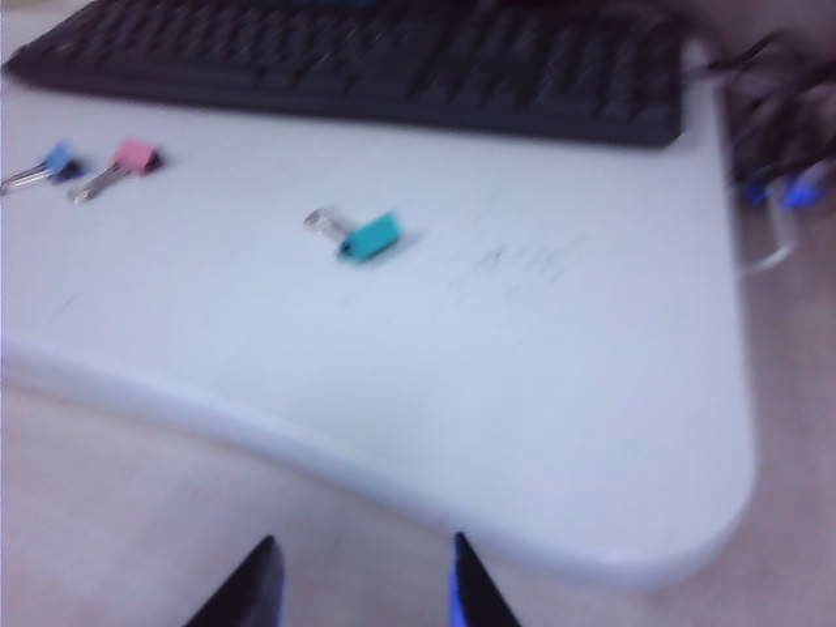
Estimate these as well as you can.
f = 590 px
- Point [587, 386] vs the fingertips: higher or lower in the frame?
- In the frame, point [587, 386] appears higher than the fingertips.
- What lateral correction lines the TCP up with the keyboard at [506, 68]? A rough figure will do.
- Estimate: 2 inches right.
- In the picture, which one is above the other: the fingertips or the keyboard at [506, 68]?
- The keyboard at [506, 68] appears above the fingertips in the picture.
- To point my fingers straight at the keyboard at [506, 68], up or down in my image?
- Nudge it up.
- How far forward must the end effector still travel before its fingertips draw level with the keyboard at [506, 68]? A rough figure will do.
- 13 inches in the pointing direction.
